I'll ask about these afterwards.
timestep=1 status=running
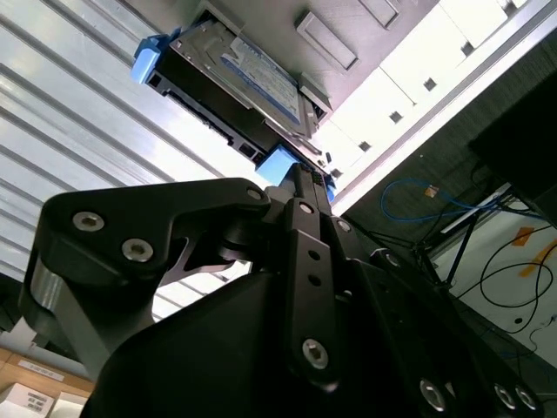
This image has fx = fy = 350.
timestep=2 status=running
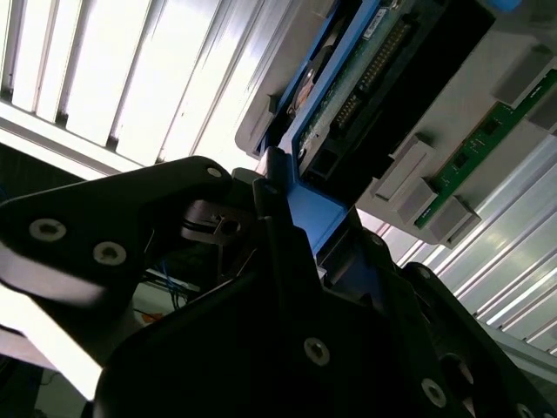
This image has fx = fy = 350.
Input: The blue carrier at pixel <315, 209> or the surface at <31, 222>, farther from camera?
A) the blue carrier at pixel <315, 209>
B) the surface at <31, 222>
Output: A)
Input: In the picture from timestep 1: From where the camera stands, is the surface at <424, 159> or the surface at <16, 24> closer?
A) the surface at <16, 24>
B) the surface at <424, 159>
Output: A)
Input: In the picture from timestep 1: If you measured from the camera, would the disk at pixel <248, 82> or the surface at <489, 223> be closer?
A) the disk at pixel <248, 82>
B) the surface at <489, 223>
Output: A)
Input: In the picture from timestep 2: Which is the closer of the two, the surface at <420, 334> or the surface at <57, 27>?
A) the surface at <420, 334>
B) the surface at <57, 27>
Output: A)
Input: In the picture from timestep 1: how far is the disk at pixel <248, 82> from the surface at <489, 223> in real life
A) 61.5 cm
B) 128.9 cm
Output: B)
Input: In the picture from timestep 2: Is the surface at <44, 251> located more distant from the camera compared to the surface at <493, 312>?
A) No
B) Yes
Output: A)
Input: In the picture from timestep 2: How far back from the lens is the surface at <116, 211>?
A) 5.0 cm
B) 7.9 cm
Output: B)
